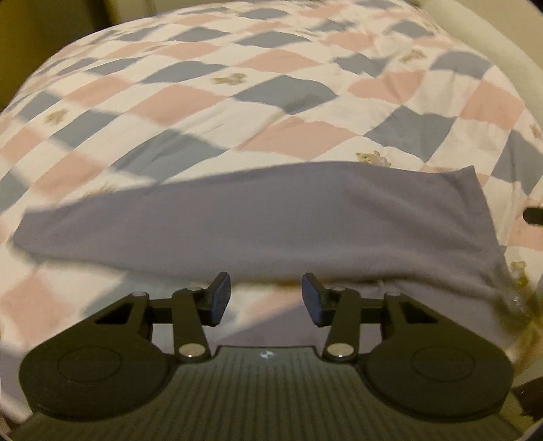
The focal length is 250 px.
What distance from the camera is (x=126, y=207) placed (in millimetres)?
350

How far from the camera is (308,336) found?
25.2 cm

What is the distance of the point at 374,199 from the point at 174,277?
30.1 centimetres

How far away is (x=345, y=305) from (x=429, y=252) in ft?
0.984

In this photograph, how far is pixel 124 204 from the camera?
353 mm

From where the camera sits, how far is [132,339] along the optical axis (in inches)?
2.38

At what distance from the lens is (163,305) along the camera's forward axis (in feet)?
0.290

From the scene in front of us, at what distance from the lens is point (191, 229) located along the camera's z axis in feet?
1.077

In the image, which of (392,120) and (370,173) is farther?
(392,120)

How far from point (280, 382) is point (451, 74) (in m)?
0.642

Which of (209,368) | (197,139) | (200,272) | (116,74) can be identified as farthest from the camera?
(116,74)

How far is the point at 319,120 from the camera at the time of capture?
454 mm

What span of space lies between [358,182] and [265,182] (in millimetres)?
142

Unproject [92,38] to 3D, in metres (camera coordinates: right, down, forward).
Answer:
(-0.857, -0.870, 0.765)

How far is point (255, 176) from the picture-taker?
1.216 feet

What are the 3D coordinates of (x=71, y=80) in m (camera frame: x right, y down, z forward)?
(-0.625, -0.431, 0.528)

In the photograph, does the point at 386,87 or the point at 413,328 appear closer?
the point at 413,328
